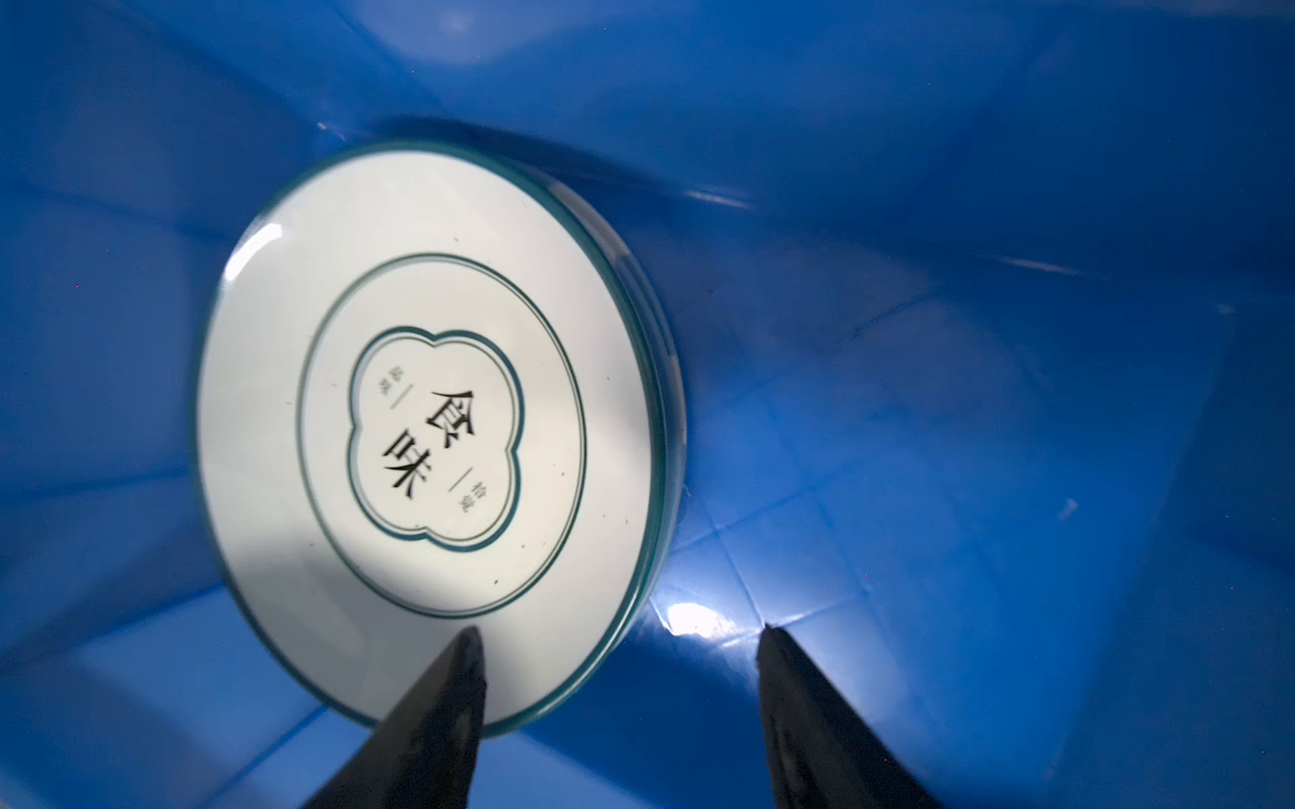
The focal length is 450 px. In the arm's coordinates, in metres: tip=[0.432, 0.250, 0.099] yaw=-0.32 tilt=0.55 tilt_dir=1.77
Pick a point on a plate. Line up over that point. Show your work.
Plate: pixel (420, 434)
Going straight down, the gripper lands at: (672, 554)
Gap right in the image ≈ -0.097 m
Gap up in the image ≈ 0.036 m
Image right, in the arm's axes = (cos(yaw), sin(yaw)) = (cos(-0.32), sin(-0.32)) = (0.949, -0.315)
Image up, in the arm's axes = (-sin(yaw), cos(yaw)) = (0.315, 0.949)
Move = gap right · image right + gap up · image up = -0.097 · (0.949, -0.315) + 0.036 · (0.315, 0.949) = (-0.081, 0.065) m
Target = tip + move = (0.432, 0.250) + (-0.081, 0.065) = (0.351, 0.315) m
Length of the move = √((-0.081)² + 0.065²) = 0.104 m
Lined up before the move (within 0.02 m)? 0.104 ≥ 0.02, so no
